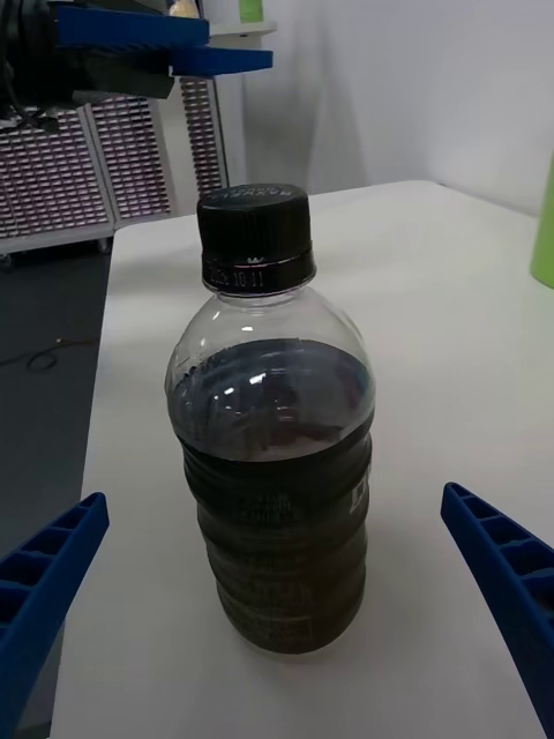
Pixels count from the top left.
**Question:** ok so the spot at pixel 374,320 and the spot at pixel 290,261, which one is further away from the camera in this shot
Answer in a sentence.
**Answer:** Of the pair the spot at pixel 374,320 and the spot at pixel 290,261, the one farther out is the spot at pixel 374,320.

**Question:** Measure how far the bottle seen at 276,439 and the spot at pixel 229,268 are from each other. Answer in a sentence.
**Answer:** The vector from the bottle seen at 276,439 to the spot at pixel 229,268 has a length of 4.7 centimeters.

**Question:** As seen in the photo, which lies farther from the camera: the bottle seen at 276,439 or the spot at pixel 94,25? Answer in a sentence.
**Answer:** Between the bottle seen at 276,439 and the spot at pixel 94,25, the one lying at greater depth is the spot at pixel 94,25.

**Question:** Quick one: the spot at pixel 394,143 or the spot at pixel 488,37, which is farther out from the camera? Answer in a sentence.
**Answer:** Of the spot at pixel 488,37 and the spot at pixel 394,143, the more remote from the camera is the spot at pixel 394,143.

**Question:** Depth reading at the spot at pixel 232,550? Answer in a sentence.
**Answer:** The depth of the spot at pixel 232,550 is 15.5 centimeters.

